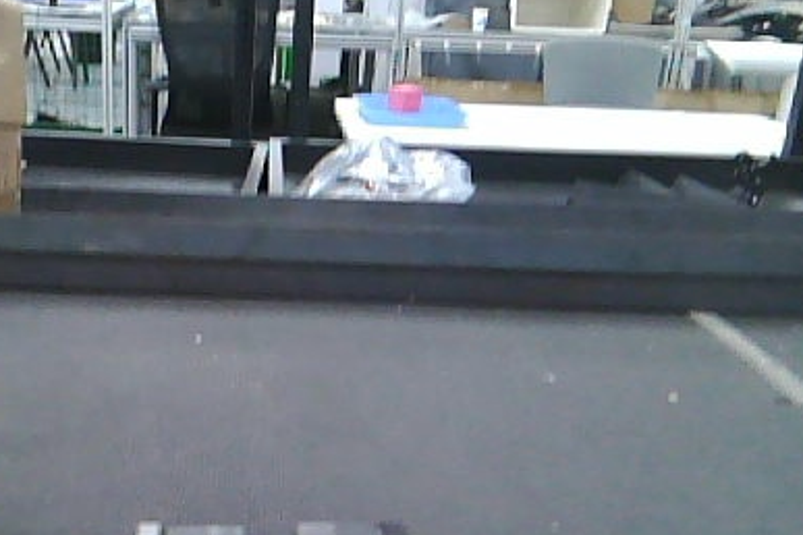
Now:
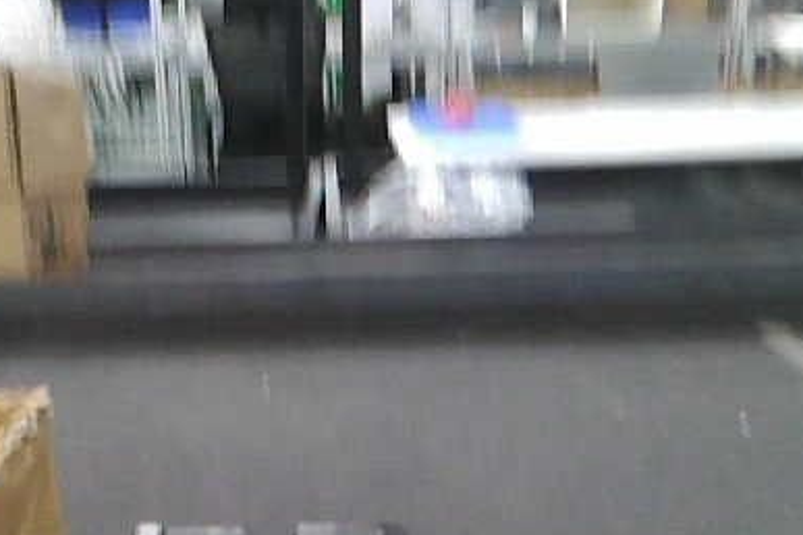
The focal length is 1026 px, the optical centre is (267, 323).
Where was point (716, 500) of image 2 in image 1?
[641, 461]
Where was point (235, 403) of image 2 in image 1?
[164, 345]
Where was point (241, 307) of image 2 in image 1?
[176, 252]
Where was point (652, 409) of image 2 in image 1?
[582, 375]
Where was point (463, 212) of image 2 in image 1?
[405, 187]
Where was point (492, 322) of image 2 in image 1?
[429, 284]
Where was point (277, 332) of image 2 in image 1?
[211, 281]
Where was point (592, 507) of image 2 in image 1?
[519, 461]
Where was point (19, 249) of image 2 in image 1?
out of view
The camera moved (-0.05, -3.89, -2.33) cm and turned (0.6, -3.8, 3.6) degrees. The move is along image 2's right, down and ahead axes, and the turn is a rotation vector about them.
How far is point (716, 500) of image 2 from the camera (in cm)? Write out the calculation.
Same point in image 1: (641, 461)
Lens distortion: small
With the camera's turn undone = (641, 461) rotated by (-0.6, 3.8, -3.6) degrees = (729, 449)
Parallax in y = 449 - 500 = -51 px
Pixels from centre = 449 - 323 = 126 px
Depth = (focal length · move down - pixels from centre · move ahead) / parallax = (1026 · (-3.89) - 126 · (-2.33)) / (-51) = (-3991.14 - (-293.58)) / (-51) = -3697.56 / (-51) = 72.5 cm
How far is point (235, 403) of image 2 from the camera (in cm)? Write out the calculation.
Same point in image 1: (164, 345)
Lens distortion: small
With the camera's turn undone = (164, 345) rotated by (-0.6, 3.8, -3.6) degrees = (234, 360)
Parallax in y = 360 - 403 = -43 px
Pixels from centre = 360 - 323 = 37 px
Depth = (focal length · move down - pixels from centre · move ahead) / parallax = (1026 · (-3.89) - 37 · (-2.33)) / (-43) = (-3991.14 - (-86.21)) / (-43) = -3904.93 / (-43) = 90.8 cm
